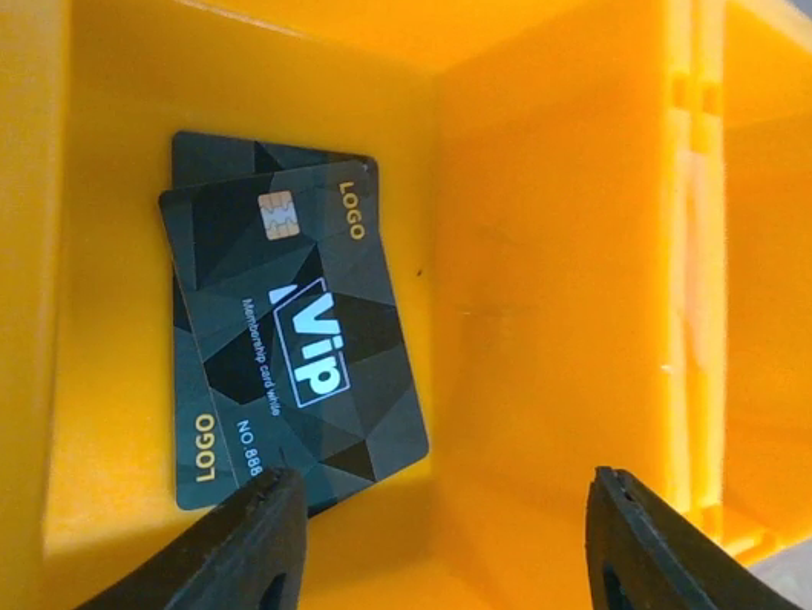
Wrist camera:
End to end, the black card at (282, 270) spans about 0.084 m.
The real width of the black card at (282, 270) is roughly 0.052 m.
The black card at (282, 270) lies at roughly 0.147 m from the camera.
